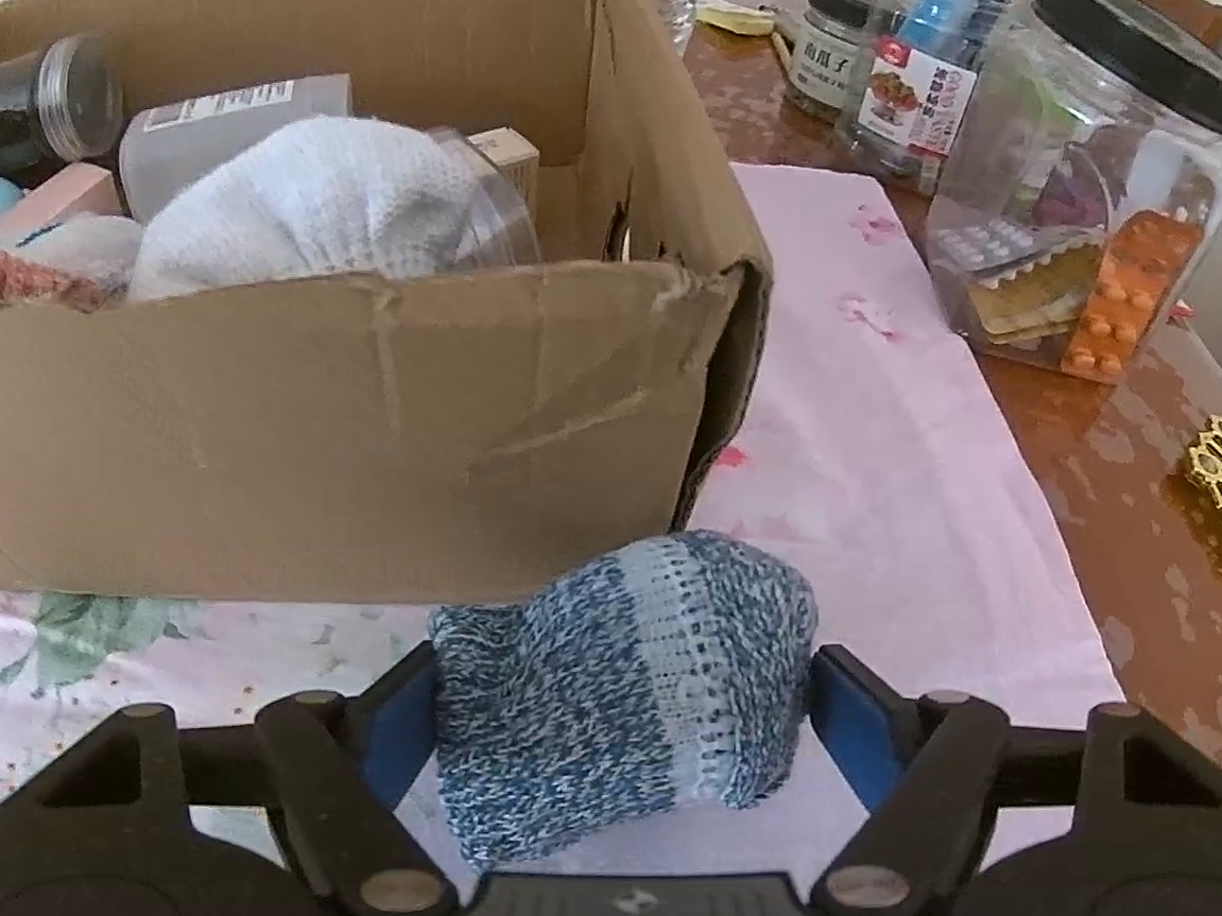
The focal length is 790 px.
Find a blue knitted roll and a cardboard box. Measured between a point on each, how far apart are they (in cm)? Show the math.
Blue knitted roll: at (646, 683), depth ≈ 12.5 cm
Cardboard box: at (322, 438), depth ≈ 13.2 cm
Gap across the image ≈ 7.0 cm
Depth gap = 13.2 - 12.5 = 0.7 cm
Distance = √(gap across the image² + depth gap²) = √(7.0² + 0.7²) = 7.0 cm
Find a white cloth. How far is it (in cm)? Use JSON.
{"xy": [333, 194], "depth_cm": 13.4}
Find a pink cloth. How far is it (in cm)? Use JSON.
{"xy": [876, 467], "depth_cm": 24.1}
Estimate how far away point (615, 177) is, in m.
0.251
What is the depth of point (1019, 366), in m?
0.291
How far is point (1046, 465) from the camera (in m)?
0.257
